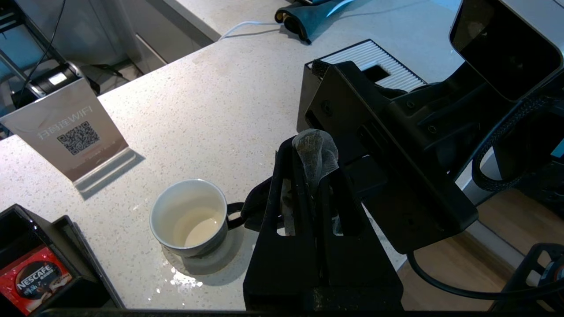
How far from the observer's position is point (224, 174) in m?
0.482

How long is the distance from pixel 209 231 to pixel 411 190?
12.41 inches

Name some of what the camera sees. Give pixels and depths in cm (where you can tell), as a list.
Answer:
- QR sign [74,131]: 40.0 cm
- little pale water [199,227]
- damp mesh tea bag [317,152]
- red Nescafe sachet [37,272]: 33.6 cm

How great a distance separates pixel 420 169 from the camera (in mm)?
155

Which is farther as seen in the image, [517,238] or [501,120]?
[517,238]

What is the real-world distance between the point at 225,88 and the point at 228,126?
0.100m

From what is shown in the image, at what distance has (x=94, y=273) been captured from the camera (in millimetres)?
370

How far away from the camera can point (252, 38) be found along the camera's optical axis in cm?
68.2

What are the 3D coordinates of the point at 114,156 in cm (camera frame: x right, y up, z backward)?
(-28.1, 1.2, -48.1)

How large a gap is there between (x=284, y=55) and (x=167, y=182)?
0.389m

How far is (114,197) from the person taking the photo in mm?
448

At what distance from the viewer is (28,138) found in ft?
1.172

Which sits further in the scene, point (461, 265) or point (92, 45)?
point (92, 45)

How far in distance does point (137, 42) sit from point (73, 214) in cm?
115.7

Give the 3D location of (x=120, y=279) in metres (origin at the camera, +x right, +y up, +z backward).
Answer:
(-0.217, -0.157, -0.386)

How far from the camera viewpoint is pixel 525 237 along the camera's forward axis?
4.013ft

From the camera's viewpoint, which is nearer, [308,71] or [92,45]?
[308,71]

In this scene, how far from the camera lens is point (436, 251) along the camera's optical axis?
47.34 inches
